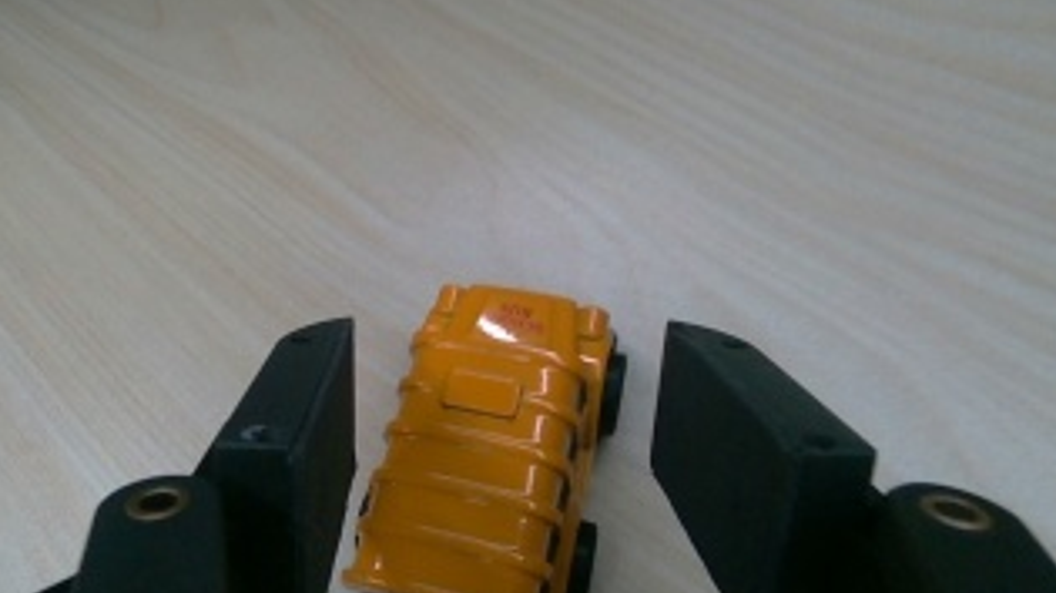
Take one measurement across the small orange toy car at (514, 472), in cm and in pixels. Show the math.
Physical size ≈ 2.9 cm
Edges: (387, 438), (585, 491)
Apparent size = √((585 - 387)² + (491 - 438)²) = 205 px
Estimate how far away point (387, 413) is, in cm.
15.3
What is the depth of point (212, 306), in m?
0.170
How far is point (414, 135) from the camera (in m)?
0.184
